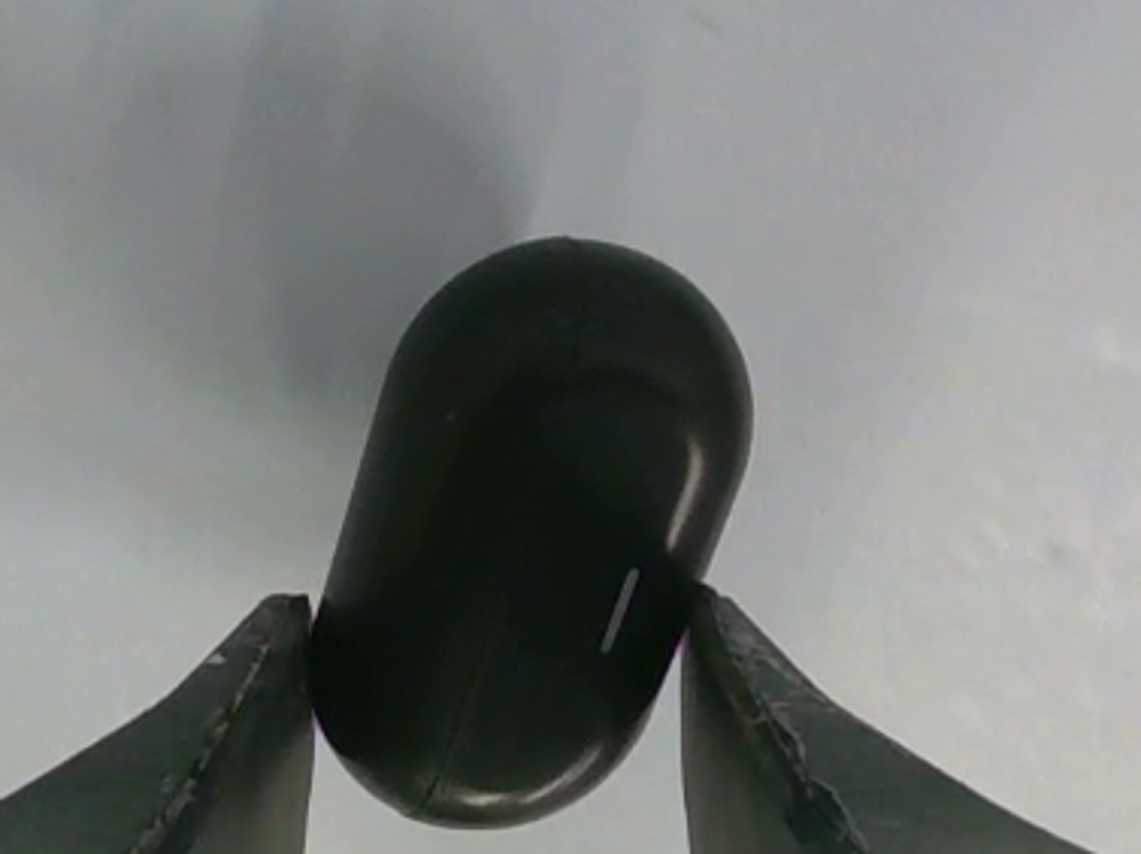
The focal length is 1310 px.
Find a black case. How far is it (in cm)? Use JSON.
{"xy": [531, 492], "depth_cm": 12.8}
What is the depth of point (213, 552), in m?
0.17
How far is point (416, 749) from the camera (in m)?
0.14
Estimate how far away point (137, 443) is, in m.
0.16
